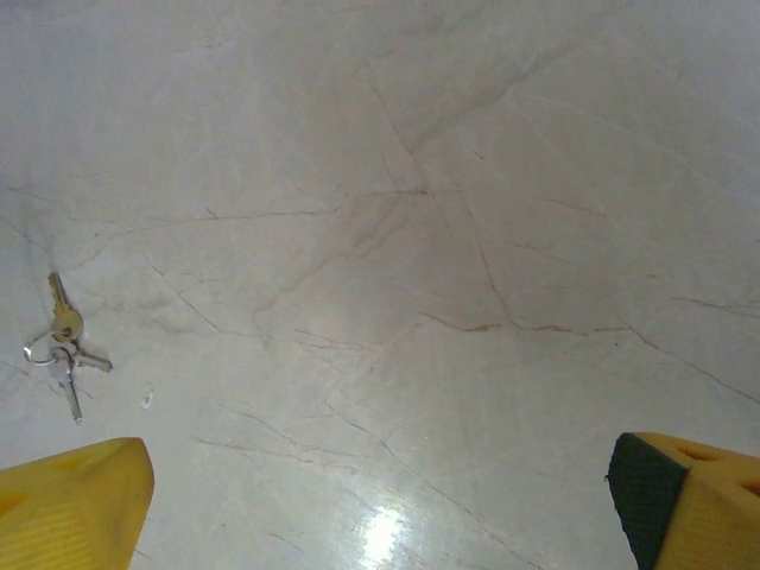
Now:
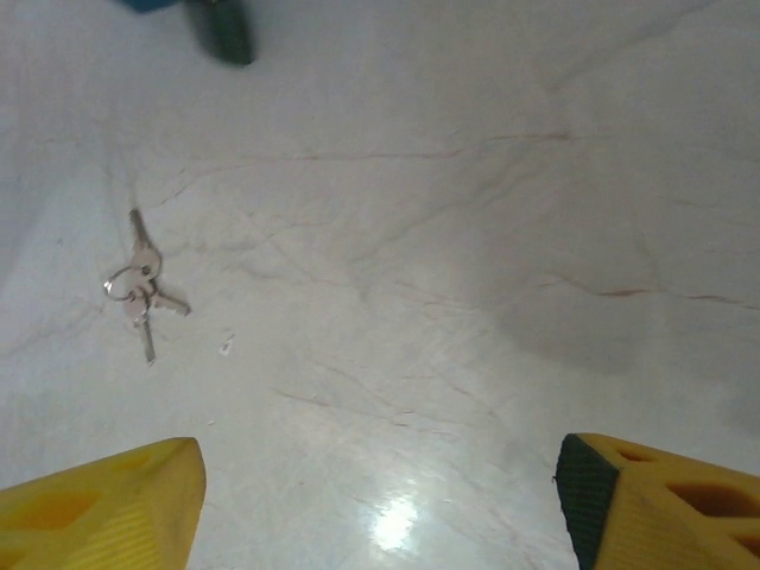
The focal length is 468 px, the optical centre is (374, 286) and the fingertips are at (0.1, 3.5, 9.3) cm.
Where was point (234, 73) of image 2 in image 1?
[138, 140]
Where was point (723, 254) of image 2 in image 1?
[557, 289]
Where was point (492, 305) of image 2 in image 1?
[376, 346]
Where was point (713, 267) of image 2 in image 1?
[550, 301]
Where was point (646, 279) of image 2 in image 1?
[499, 314]
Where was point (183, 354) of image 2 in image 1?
[108, 410]
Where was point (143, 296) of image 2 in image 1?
[66, 357]
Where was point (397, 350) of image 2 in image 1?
[299, 392]
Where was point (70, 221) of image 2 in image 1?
out of view
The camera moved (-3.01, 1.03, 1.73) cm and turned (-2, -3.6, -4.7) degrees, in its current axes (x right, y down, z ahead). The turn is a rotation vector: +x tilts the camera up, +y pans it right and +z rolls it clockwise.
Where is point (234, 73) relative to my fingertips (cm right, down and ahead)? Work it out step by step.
In image 1: (138, 140)
Lens distortion: small
With the camera's turn undone = (138, 140) rotated by (2, 3.6, 4.7) degrees = (184, 109)
Disparity in x = 184 - 234 = -50 px
Pixels from centre = 184 - 374 = -190 px
Depth = (focal length * move right - pixels from centre * move ahead) / disparity = (468 * (-3.01) - (-190) * 1.73) / (-50) = (-1408.68 - (-328.7)) / (-50) = -1079.98 / (-50) = 21.6 cm
Right of the camera ~ -6.5 cm
Down from the camera ~ -10.0 cm
From the fingertips = (right, down, depth) - fingertips = (-6.5, -10.0, 21.6) - (0.1, 3.5, 9.3) = (-6.6, -13.5, 12.3) cm
Between the fingers? no
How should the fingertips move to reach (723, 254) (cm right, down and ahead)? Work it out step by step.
In image 1: (557, 289)
Lens distortion: small
With the camera's turn undone = (557, 289) rotated by (2, 3.6, 4.7) degrees = (592, 289)
Disparity in x = 592 - 723 = -131 px
Pixels from centre = 592 - 374 = 218 px
Depth = (focal length * move right - pixels from centre * move ahead) / disparity = (468 * (-3.01) - 218 * 1.73) / (-131) = (-1408.68 - 377.14) / (-131) = -1785.82 / (-131) = 13.6 cm
Right of the camera ~ 10.3 cm
Down from the camera ~ -0.9 cm
From the fingertips = (right, down, depth) - fingertips = (10.3, -0.9, 13.6) - (0.1, 3.5, 9.3) = (10.2, -4.4, 4.3) cm
Between the fingers? no
